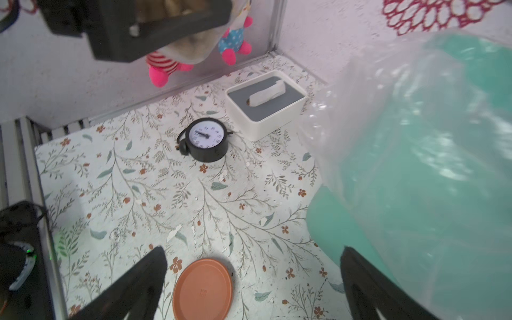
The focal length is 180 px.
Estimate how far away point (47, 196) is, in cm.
31.5
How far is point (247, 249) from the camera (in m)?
0.299
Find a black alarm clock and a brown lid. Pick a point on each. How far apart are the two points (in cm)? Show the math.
Black alarm clock: pixel (203, 143), depth ≈ 36.0 cm
Brown lid: pixel (203, 288), depth ≈ 25.2 cm
Difference across the image ≈ 19.9 cm
Depth difference = 36.0 − 25.2 = 10.8 cm
Distance = √(difference across the image² + depth difference²) = √(19.9² + 10.8²) = 22.6 cm
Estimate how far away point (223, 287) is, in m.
0.254
